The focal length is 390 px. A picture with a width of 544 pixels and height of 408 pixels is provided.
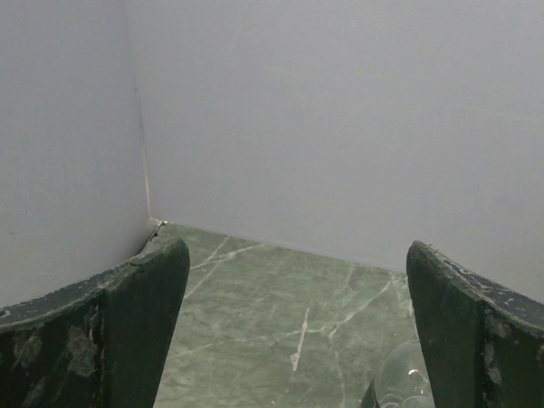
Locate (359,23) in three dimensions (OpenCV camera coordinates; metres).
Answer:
(0.110, -0.225, 0.475)

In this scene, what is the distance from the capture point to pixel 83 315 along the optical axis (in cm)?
8.3

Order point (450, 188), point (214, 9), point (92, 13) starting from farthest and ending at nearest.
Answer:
1. point (450, 188)
2. point (214, 9)
3. point (92, 13)

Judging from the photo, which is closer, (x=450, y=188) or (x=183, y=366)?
(x=183, y=366)

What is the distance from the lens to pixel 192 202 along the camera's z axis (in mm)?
703

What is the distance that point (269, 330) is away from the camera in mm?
568

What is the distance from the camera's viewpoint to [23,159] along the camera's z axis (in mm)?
415

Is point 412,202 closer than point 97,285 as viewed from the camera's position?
No

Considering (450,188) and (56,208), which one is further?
(450,188)

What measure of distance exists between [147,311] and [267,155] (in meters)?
0.51

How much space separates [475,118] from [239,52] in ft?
1.09

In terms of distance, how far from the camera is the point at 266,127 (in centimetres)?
58.7

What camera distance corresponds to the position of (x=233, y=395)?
495mm

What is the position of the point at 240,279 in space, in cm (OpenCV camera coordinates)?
(-4.9, 12.2, 63.8)

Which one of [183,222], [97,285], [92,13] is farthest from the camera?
[183,222]

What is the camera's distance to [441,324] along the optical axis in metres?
0.11

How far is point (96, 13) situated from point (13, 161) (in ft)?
0.67

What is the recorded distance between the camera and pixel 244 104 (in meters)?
0.58

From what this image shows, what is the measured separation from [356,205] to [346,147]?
106 mm

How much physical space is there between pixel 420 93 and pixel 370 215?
0.699 ft

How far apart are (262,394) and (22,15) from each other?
1.582ft

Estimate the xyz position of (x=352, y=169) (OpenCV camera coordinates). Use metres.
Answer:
(0.125, -0.053, 0.592)

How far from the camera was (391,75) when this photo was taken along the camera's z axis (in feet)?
1.64
